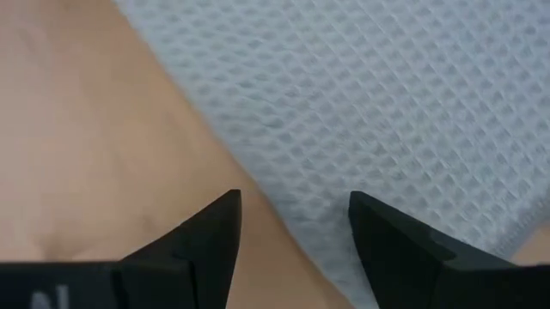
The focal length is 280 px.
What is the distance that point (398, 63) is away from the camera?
128 millimetres

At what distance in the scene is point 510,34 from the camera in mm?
127

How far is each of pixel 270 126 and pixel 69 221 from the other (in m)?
0.104

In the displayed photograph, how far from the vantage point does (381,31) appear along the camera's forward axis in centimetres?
13.0

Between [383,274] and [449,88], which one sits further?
[449,88]

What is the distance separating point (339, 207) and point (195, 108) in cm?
7.9

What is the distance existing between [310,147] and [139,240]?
8.9cm

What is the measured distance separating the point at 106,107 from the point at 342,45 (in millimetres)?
116

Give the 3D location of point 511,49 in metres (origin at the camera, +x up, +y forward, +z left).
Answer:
(0.049, 0.127, -0.109)

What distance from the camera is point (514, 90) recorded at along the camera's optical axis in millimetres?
125

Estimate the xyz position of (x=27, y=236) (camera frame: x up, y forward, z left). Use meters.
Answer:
(-0.038, 0.130, 0.116)

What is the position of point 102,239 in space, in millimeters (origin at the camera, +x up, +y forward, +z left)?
(-39, 129, 79)

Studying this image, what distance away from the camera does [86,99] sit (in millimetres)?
136

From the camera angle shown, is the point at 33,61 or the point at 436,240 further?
the point at 33,61

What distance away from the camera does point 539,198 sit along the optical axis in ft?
0.389

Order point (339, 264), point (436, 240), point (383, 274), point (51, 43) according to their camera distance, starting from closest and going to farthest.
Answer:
point (436, 240) → point (383, 274) → point (339, 264) → point (51, 43)

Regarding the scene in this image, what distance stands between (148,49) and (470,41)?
0.153 metres

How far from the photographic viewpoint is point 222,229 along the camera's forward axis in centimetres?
7.3

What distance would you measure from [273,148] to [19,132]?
12.5 cm

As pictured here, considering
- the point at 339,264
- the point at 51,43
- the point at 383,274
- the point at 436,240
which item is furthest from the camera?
the point at 51,43

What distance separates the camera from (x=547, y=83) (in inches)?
4.90

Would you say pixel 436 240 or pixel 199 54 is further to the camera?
pixel 199 54

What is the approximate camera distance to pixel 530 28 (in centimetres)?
12.7
